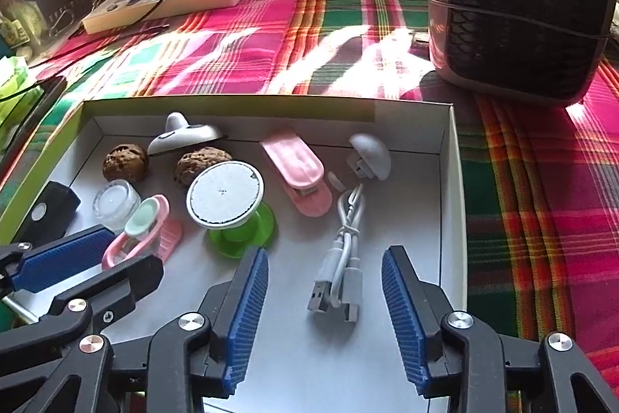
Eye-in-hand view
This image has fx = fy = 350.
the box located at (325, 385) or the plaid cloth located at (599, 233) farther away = The plaid cloth
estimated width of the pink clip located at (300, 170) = 19 mm
